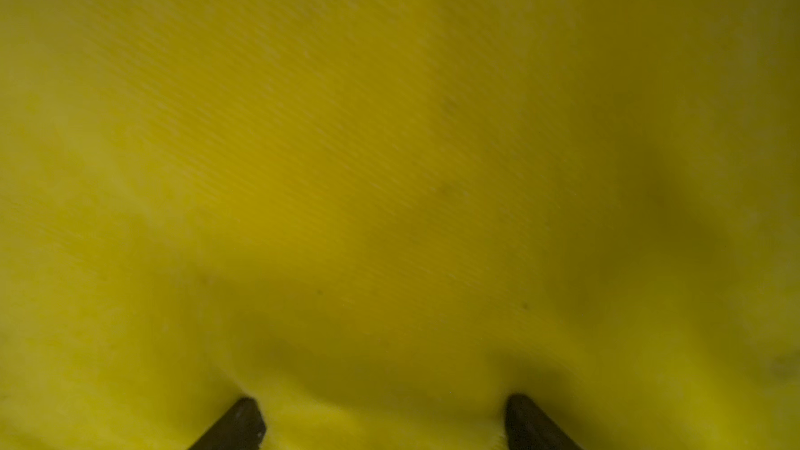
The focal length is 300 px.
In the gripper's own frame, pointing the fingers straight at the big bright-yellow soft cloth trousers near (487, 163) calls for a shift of 0.030 metres right and 0.070 metres up.
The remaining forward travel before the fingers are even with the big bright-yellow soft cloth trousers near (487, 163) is 0.016 metres.
